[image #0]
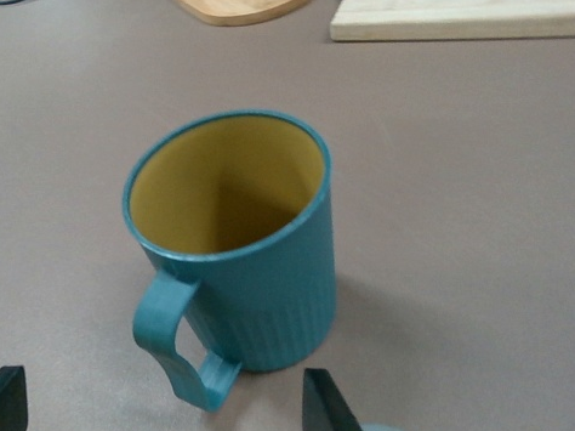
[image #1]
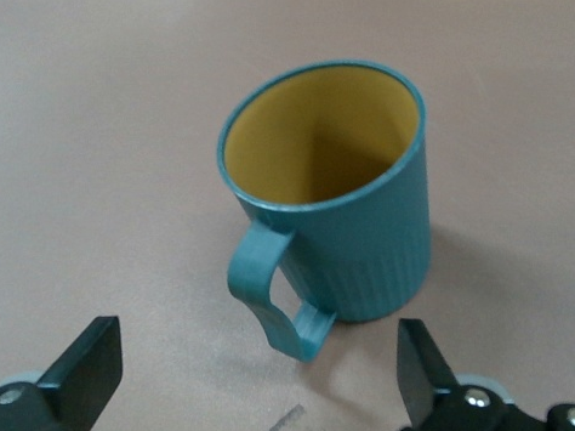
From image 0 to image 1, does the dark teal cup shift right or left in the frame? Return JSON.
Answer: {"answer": "right"}
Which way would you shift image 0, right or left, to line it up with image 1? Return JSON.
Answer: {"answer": "right"}
